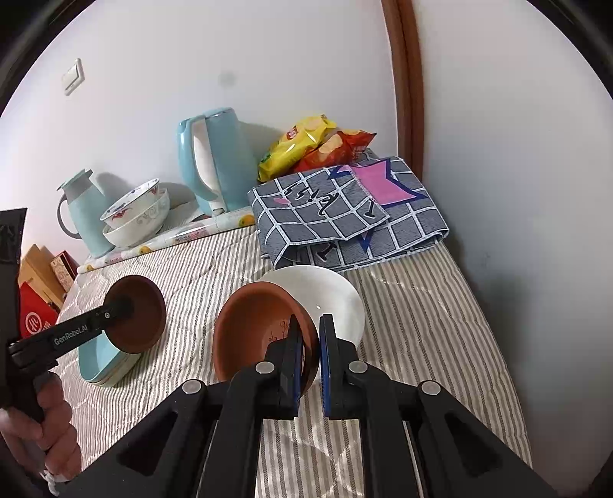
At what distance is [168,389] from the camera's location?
21.9 centimetres

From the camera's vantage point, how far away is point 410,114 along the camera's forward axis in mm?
443

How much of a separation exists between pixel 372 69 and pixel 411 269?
458mm

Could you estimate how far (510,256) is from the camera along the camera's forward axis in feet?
0.915

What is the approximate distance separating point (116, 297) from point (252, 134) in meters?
0.457

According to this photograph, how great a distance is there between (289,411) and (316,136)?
1.411 ft

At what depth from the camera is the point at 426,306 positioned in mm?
250

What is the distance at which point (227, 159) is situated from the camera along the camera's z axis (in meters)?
0.376

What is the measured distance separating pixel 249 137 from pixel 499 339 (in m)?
0.681

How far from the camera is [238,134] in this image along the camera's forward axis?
0.378 meters

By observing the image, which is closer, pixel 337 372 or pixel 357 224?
pixel 337 372

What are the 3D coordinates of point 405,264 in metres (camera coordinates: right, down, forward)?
(0.125, 0.005, 0.297)

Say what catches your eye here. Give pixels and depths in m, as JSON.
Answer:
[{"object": "terracotta bowl", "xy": [256, 330], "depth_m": 0.132}]

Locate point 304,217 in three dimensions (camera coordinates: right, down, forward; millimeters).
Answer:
(-10, -61, 324)

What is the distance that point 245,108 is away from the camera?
1.423 feet

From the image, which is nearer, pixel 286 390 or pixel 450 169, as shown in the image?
pixel 286 390

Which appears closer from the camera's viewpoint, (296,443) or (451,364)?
(296,443)

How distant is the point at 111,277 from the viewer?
1.290 feet
